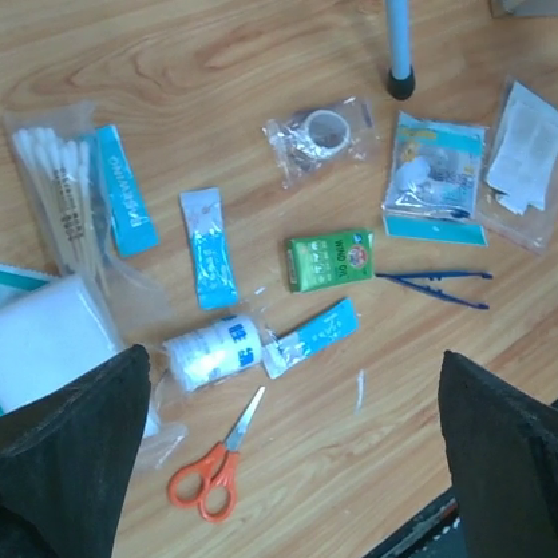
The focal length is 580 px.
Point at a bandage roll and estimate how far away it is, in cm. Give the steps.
Position in the image: (213, 352)
Opposite edges: (172, 369), (259, 334)
Size in pixels = sqrt((259 - 172)**2 + (369 - 334)**2) = 94 px
Real size ~ 5.6 cm
Distance = focal length * real size / size in pixels = 580 * 5.6 / 94 = 34.6 cm
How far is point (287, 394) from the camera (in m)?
0.396
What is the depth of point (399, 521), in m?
0.437
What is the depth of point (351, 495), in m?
0.419
